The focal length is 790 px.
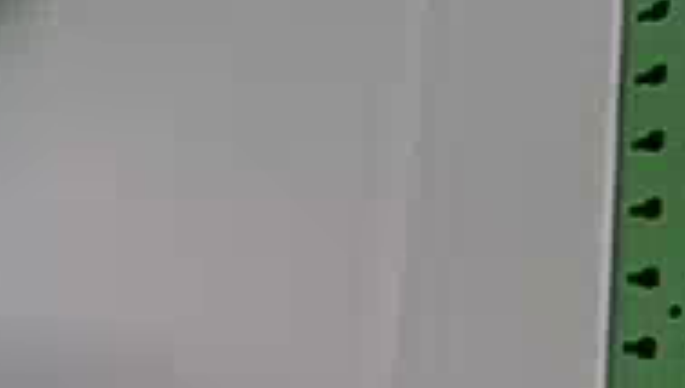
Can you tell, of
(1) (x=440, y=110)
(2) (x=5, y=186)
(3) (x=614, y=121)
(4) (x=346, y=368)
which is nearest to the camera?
(2) (x=5, y=186)

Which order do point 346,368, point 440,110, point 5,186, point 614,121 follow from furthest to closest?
point 614,121
point 440,110
point 346,368
point 5,186

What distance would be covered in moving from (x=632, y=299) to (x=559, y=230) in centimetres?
7.4

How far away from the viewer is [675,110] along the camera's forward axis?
1.925 feet

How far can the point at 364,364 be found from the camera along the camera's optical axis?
445 mm

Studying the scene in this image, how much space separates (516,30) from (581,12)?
0.247 feet

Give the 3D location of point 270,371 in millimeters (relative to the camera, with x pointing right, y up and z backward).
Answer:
(-39, -95, -409)

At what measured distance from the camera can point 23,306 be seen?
0.338 metres

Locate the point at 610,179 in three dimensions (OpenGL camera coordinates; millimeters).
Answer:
(195, 8, -607)

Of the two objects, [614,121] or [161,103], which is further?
[614,121]

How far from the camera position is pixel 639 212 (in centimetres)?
59.5

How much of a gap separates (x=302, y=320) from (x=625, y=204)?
29.1 centimetres

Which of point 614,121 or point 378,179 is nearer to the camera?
point 378,179

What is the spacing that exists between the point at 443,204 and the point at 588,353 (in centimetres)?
16.6

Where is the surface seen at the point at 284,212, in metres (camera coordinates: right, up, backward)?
(-0.033, -0.011, -0.430)

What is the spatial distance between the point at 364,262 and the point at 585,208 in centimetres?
20.6

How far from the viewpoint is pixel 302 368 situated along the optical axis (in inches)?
16.56

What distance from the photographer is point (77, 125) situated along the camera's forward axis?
0.370 m

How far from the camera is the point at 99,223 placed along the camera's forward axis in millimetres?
367

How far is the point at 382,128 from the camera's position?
1.577 ft

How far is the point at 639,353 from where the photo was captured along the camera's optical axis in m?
0.568

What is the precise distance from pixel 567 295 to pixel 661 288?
6.3 cm
